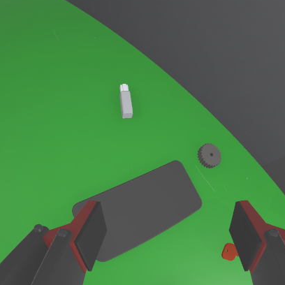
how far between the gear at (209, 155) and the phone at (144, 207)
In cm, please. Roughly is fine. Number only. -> 12
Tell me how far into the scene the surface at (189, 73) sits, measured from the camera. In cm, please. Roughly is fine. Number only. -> 63
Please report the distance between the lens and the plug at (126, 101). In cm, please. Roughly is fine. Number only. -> 24
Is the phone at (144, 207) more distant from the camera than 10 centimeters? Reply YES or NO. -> YES.
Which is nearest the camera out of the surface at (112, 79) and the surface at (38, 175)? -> surface at (38, 175)
